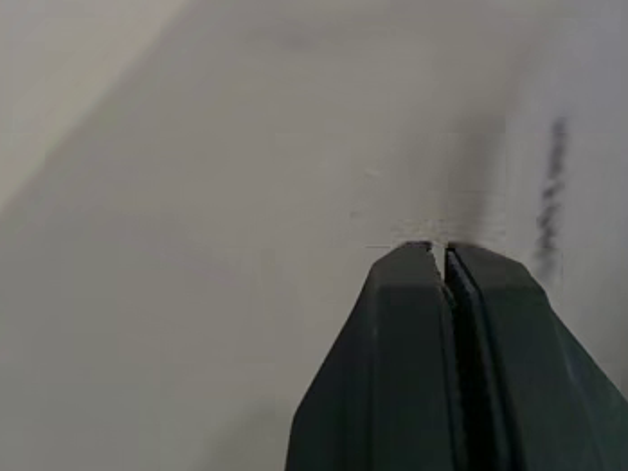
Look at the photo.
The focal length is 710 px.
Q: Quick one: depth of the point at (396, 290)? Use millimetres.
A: 76
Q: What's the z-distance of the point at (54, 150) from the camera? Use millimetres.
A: 279
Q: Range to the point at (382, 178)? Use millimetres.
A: 235
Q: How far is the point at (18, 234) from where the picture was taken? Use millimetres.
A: 241
